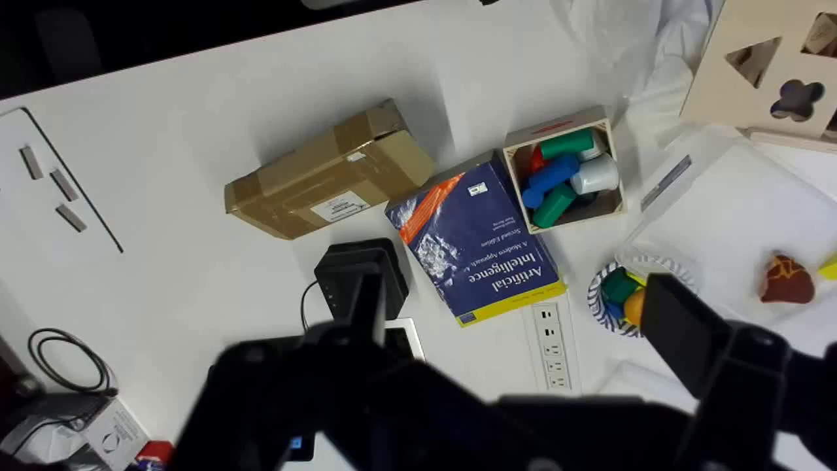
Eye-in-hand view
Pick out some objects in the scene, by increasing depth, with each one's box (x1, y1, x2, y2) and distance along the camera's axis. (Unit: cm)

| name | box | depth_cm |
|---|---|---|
| brown cardboard box | [681, 0, 837, 152] | 46.4 |
| brown cardboard box | [225, 100, 435, 239] | 57.1 |
| green cylinder block | [533, 183, 577, 228] | 58.9 |
| brown cardboard box | [501, 106, 626, 234] | 62.5 |
| brown toy food | [760, 254, 815, 304] | 64.0 |
| blue textbook | [385, 153, 566, 326] | 64.7 |
| clear plastic container | [616, 129, 837, 326] | 64.8 |
| blue plastic block | [605, 302, 624, 321] | 68.6 |
| striped round basket | [587, 254, 696, 338] | 70.2 |
| white power strip | [524, 295, 581, 395] | 79.9 |
| small whiteboard | [0, 109, 122, 266] | 82.9 |

